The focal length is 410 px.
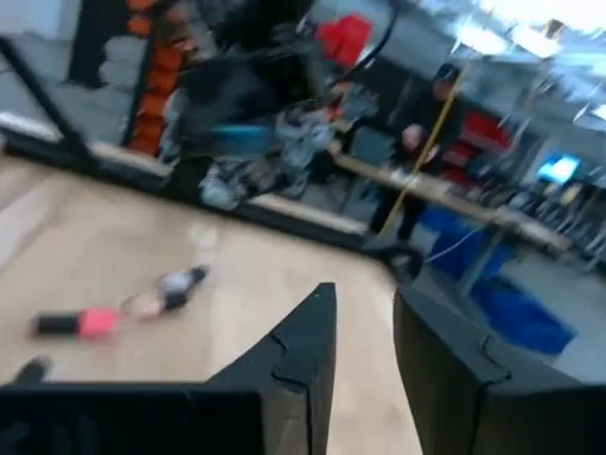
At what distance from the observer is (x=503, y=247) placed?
10.265 feet

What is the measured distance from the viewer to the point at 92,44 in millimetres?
3181

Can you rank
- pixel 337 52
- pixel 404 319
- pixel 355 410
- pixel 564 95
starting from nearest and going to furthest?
1. pixel 404 319
2. pixel 355 410
3. pixel 337 52
4. pixel 564 95

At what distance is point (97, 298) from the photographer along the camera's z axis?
385mm

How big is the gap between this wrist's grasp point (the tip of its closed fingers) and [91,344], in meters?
0.301

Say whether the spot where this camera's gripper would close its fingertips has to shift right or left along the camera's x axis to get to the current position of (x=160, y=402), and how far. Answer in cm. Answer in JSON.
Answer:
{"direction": "left", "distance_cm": 2.8}

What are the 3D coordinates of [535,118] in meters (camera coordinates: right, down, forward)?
(2.467, -1.156, 4.176)

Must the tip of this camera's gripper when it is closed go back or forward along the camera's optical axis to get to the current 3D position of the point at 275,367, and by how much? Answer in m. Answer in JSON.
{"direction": "back", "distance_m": 0.046}

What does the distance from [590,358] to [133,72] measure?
3878 mm

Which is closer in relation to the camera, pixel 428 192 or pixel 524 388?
pixel 524 388

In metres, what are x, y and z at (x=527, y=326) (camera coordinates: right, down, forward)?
(1.588, 0.702, 2.788)

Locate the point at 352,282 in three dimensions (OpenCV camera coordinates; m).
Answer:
(0.079, 0.086, 0.638)

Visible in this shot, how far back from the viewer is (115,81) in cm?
247.4

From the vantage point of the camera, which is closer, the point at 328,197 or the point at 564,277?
the point at 328,197

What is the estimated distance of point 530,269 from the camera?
4.337 meters

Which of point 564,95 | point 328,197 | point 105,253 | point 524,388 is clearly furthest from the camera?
point 564,95

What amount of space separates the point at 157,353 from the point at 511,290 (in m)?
3.511

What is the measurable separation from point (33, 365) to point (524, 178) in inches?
191.01

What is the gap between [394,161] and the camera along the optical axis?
8.427ft

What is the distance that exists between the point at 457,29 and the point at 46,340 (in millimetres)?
4690

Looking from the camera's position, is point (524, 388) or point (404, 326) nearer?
point (524, 388)

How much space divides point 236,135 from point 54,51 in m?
4.043

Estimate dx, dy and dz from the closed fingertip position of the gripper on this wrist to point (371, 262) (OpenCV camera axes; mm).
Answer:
(113, 45, 645)

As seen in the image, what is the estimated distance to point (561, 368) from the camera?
275.9 centimetres

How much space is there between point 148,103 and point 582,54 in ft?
13.215

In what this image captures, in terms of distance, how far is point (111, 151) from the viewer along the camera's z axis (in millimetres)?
692

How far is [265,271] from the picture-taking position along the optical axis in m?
0.560
